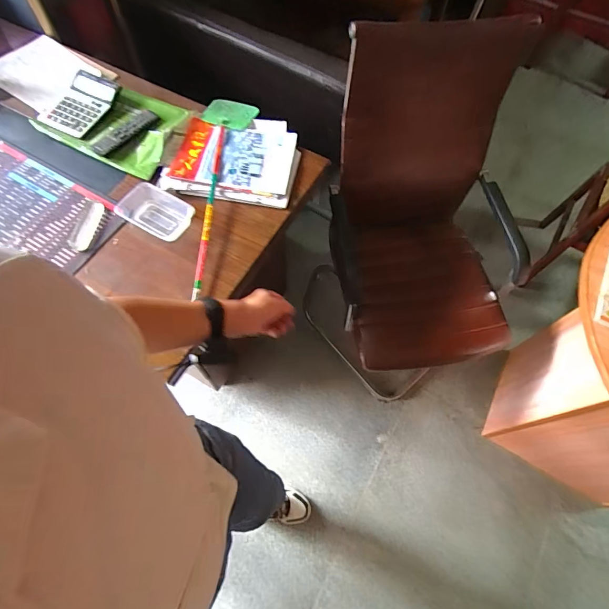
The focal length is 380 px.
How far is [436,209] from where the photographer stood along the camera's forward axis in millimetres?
1251

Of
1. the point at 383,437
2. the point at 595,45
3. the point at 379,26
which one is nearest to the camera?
the point at 379,26

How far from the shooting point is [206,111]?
1048 millimetres

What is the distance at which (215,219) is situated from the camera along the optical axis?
0.91 m

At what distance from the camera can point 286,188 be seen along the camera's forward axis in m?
0.95

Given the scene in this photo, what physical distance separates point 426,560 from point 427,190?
119.9 centimetres

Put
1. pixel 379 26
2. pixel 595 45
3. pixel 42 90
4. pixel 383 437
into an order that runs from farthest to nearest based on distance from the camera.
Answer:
pixel 595 45, pixel 383 437, pixel 42 90, pixel 379 26

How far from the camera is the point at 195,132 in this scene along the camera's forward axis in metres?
1.01

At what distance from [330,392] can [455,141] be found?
94.7 cm

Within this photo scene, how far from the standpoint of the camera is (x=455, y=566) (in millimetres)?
1230

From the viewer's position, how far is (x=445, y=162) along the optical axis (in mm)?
1125

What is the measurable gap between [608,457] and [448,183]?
35.45 inches

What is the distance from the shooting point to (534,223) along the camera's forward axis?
183.2 cm

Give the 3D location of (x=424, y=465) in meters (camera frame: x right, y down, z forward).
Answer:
(0.429, 0.574, 1.347)

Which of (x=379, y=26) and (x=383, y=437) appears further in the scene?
(x=383, y=437)

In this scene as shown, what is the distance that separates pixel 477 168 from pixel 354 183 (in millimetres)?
376

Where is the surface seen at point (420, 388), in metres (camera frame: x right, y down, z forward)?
(0.452, 0.325, 1.462)

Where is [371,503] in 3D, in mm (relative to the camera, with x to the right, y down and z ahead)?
(229, 680, 1288)

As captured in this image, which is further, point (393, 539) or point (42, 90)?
point (393, 539)

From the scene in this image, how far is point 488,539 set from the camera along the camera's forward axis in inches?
50.69

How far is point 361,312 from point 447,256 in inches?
14.42

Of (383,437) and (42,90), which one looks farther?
(383,437)

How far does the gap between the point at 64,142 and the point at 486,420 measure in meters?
1.57
